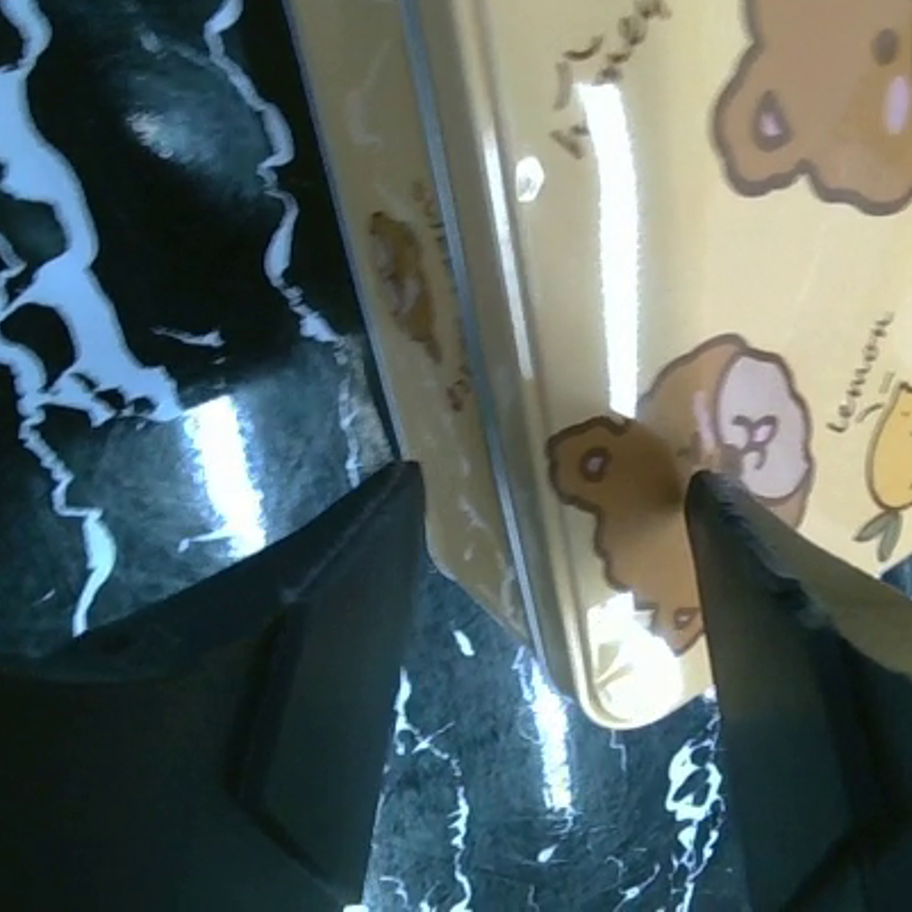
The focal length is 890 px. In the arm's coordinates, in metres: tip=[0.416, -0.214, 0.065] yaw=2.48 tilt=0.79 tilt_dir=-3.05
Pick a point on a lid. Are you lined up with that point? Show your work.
Lid: at (803, 105)
Where the gripper would land if it went straight down: (556, 489)
Gap right in the image ≈ 0.038 m
Gap up in the image ≈ 0.062 m
Image right, in the arm's axes = (cos(yaw), sin(yaw)) = (cos(2.48), sin(2.48)) = (-0.789, 0.614)
Image up, in the arm's axes = (-sin(yaw), cos(yaw)) = (-0.614, -0.789)
Move = gap right × image right + gap up × image up = 0.038 × (-0.789, 0.614) + 0.062 × (-0.614, -0.789) = (-0.068, -0.026) m
Target = tip + move = (0.416, -0.214) + (-0.068, -0.026) = (0.348, -0.240) m
Distance to move = √((-0.068)² + (-0.026)²) = 0.073 m
Lined up (within 0.02 m)? 0.073 ≥ 0.02, so no
